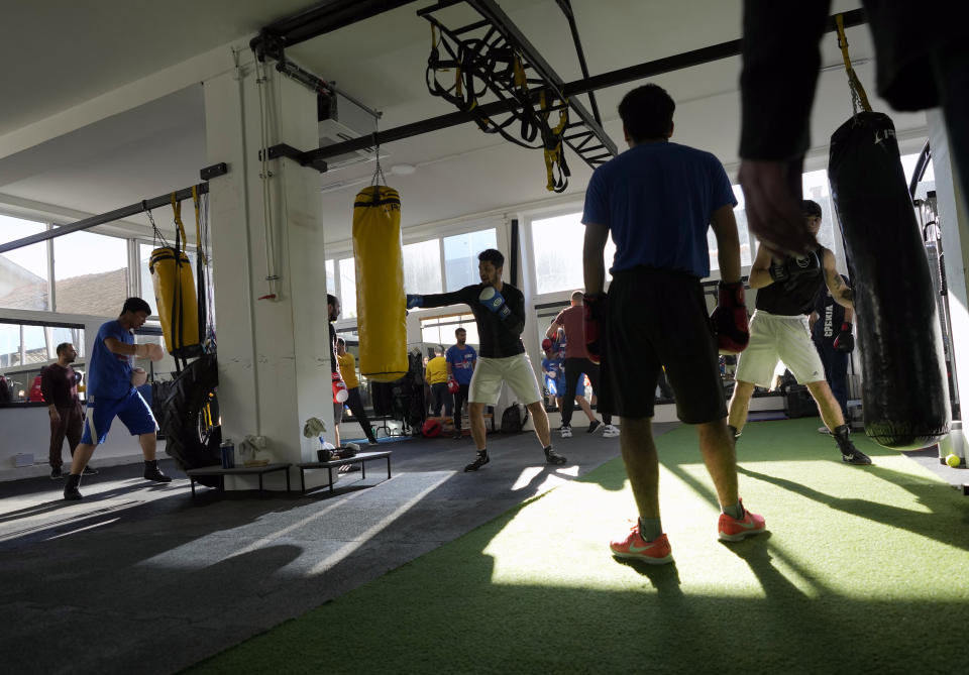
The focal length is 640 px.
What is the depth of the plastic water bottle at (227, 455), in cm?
513.7
